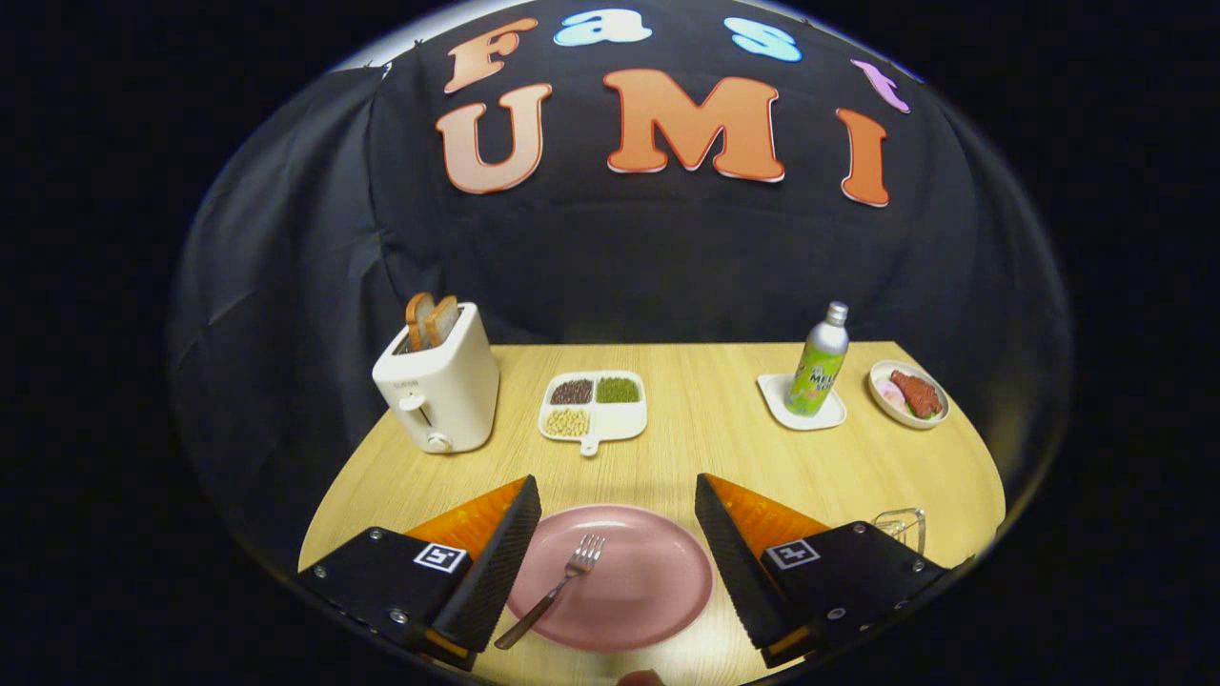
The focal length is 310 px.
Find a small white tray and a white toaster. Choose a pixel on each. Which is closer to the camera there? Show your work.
Small white tray: pixel (616, 417), depth ~ 45.6 cm
White toaster: pixel (438, 382), depth ~ 32.8 cm
Compare the depths: 32.8 < 45.6
Closer to the camera: white toaster
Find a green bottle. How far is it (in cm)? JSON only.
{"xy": [823, 353], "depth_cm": 35.3}
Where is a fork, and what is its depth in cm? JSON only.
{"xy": [582, 560], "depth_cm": 25.4}
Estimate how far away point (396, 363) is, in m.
0.32
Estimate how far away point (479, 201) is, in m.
0.60
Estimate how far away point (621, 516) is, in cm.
29.6
